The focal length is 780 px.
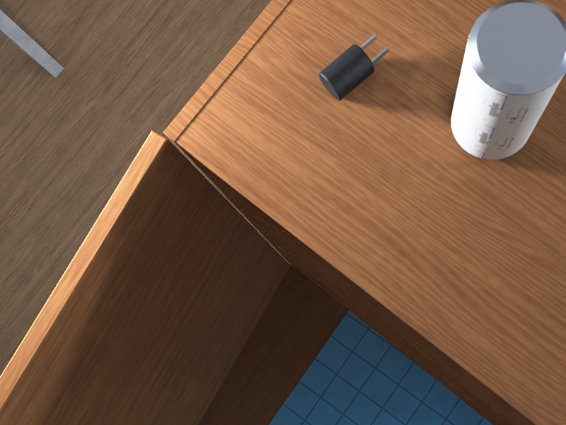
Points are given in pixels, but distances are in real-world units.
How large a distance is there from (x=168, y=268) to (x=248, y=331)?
0.493m

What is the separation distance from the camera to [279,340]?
120.4cm

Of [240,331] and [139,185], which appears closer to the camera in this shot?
[139,185]

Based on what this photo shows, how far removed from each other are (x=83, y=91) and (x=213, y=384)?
1.337 meters

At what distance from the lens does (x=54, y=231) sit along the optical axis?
2.171m

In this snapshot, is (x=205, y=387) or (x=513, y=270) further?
(x=205, y=387)

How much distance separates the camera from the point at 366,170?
53.8 cm

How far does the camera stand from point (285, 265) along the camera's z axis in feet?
3.885

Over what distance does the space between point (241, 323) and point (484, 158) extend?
0.646 m

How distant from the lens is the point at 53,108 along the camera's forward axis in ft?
7.371

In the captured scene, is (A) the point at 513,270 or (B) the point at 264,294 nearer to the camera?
(A) the point at 513,270

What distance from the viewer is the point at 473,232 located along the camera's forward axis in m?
0.519

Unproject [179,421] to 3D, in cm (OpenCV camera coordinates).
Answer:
(-14.0, 28.2, 106.2)

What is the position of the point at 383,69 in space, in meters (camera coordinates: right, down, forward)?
(0.071, -0.100, 0.551)

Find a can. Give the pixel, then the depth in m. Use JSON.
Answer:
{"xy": [508, 76], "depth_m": 0.400}

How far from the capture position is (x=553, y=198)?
51.6 cm

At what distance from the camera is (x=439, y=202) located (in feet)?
1.727

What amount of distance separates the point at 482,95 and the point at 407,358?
80.4 centimetres

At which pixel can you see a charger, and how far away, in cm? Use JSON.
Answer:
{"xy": [349, 69], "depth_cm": 52.7}
